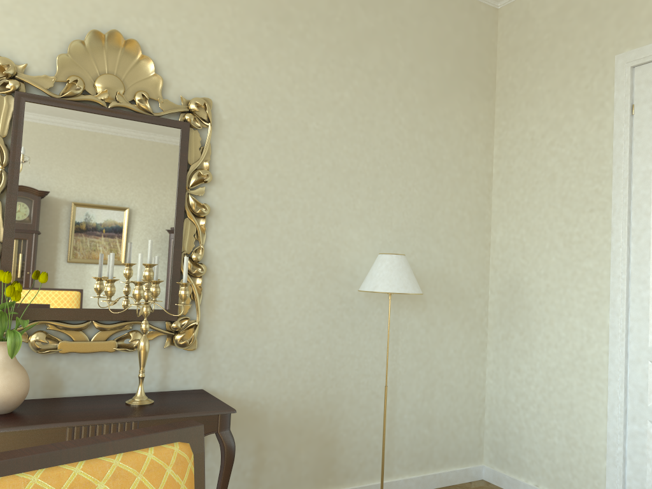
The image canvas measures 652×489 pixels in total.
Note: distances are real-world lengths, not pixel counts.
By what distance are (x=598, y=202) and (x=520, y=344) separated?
108 centimetres

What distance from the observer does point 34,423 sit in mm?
2191

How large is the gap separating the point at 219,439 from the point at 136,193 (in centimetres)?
127

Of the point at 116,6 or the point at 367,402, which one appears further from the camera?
the point at 367,402

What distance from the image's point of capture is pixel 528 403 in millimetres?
3791

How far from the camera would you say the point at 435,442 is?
3875mm

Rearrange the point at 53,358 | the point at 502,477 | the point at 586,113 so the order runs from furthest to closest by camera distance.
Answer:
the point at 502,477
the point at 586,113
the point at 53,358

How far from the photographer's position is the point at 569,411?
11.6 ft

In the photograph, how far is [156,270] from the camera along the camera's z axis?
9.22ft

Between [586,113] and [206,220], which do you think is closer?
[206,220]

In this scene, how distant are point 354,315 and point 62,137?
193cm

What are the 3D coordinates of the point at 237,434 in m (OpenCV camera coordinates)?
(-0.49, 1.06, 3.15)

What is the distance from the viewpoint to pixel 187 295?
2643mm

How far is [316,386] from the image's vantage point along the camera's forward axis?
134 inches

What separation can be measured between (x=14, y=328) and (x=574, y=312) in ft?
10.3

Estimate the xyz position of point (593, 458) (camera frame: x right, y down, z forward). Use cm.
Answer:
(159, 127, 337)

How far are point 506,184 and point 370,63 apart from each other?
133 centimetres

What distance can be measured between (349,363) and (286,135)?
1451 mm

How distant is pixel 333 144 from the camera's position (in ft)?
11.5

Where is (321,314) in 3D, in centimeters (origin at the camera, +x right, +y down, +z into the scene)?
(-3, 42, 344)

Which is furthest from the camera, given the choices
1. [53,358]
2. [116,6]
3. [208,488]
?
[208,488]

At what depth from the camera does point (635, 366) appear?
3197mm
